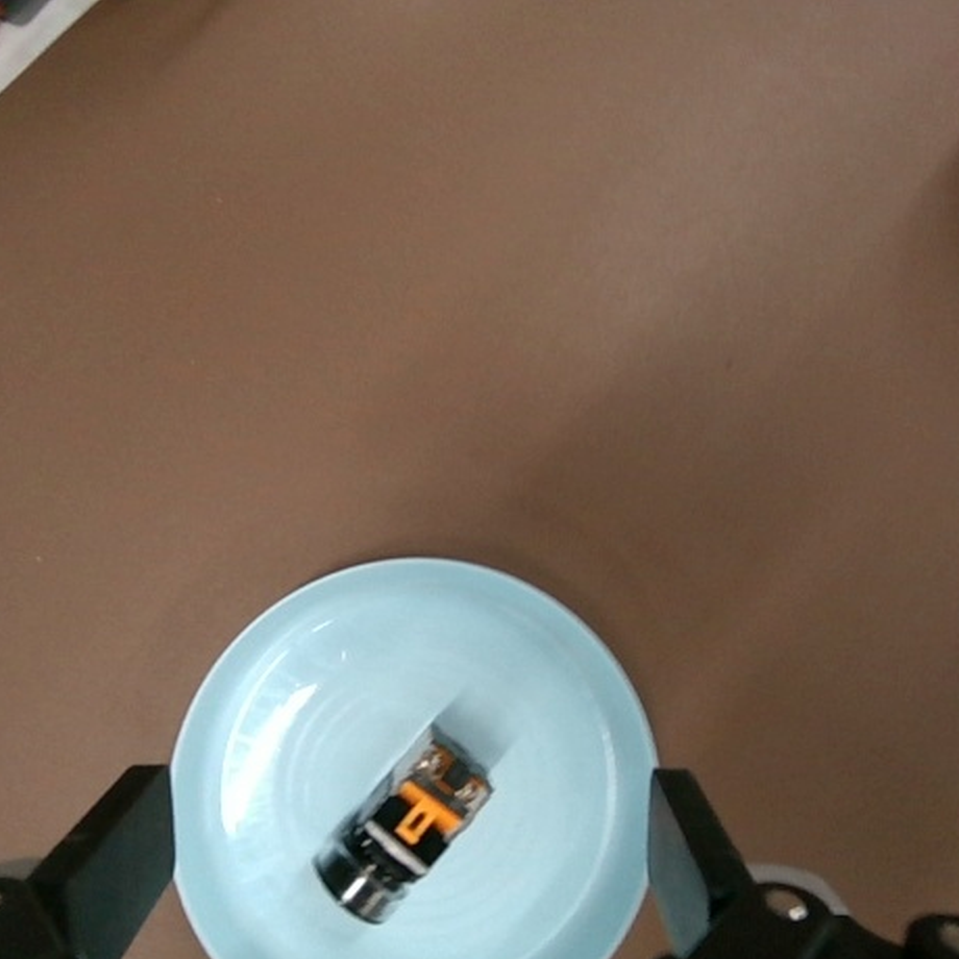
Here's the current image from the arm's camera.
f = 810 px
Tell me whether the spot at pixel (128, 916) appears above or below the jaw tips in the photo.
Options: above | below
below

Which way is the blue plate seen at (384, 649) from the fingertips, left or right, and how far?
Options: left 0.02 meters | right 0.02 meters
left 0.02 meters

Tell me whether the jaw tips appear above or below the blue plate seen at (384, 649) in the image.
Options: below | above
below

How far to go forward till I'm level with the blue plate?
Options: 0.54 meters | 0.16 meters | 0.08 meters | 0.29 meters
0.16 meters

